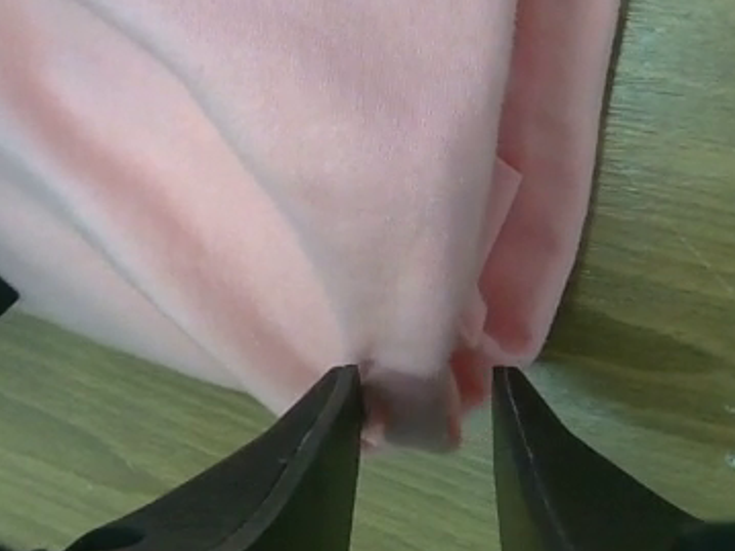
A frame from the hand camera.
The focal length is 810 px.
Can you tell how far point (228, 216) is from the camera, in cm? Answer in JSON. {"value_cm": 16.9}
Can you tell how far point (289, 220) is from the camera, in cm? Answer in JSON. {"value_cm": 15.8}
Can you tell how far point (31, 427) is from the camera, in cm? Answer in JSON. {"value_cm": 26.2}
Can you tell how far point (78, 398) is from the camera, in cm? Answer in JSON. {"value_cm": 24.8}
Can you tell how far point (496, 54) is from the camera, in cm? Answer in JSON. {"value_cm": 13.5}
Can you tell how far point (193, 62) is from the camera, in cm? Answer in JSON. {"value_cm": 15.9}
